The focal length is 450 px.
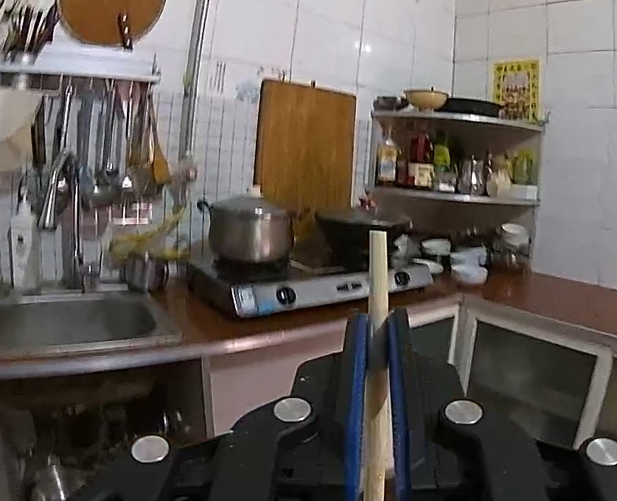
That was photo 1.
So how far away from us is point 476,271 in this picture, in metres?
1.58 meters

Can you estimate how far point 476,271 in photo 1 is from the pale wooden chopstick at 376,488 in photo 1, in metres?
1.56 meters

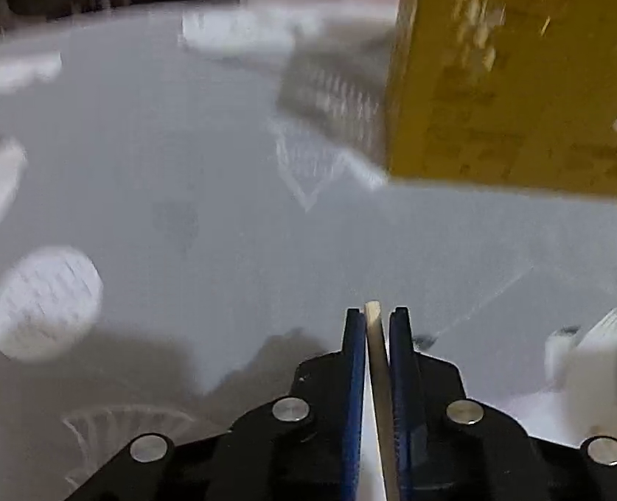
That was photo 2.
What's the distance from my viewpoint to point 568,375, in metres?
0.16 meters

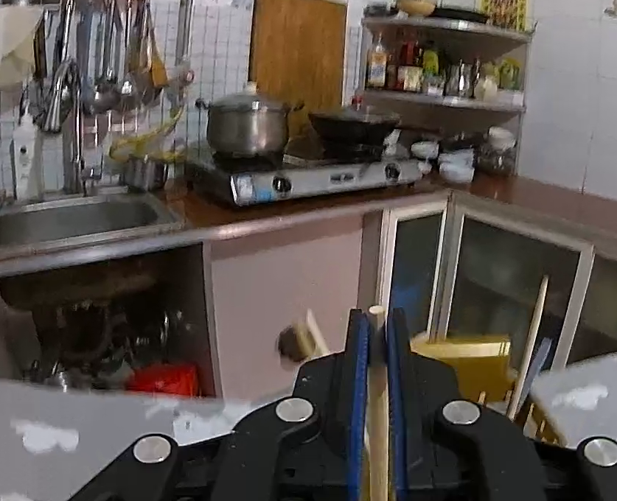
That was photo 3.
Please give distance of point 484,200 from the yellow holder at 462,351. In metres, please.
1.23 meters

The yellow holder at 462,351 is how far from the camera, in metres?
0.31 meters

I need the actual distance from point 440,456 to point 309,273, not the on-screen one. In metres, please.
1.26 meters

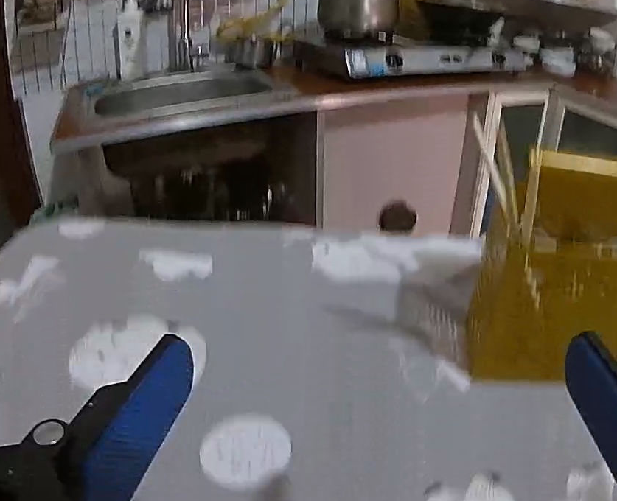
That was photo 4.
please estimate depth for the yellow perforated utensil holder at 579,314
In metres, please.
0.28 meters

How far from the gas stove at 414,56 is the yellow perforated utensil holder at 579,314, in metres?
1.05 meters

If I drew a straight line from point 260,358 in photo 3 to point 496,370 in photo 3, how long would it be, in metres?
1.07 meters

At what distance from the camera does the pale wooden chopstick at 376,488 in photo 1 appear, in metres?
0.13 meters

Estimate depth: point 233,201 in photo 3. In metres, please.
1.12 meters

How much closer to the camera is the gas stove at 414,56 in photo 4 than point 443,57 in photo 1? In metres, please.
0.91 meters

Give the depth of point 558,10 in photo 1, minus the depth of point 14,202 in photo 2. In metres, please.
1.36 meters

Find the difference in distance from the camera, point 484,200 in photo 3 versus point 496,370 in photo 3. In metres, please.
1.11 meters

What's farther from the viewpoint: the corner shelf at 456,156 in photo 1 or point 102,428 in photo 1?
the corner shelf at 456,156 in photo 1

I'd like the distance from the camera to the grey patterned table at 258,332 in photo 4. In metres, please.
0.38 meters

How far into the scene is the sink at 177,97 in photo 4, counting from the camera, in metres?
1.04 meters

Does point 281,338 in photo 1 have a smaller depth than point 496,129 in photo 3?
yes

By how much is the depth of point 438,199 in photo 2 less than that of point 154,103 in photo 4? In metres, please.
0.79 meters

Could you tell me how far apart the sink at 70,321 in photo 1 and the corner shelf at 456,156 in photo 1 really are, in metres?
1.64 meters

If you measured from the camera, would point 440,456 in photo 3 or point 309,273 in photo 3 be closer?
point 440,456 in photo 3

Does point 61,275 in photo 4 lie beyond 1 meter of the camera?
no

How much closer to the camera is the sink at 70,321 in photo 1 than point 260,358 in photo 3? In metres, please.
0.31 meters

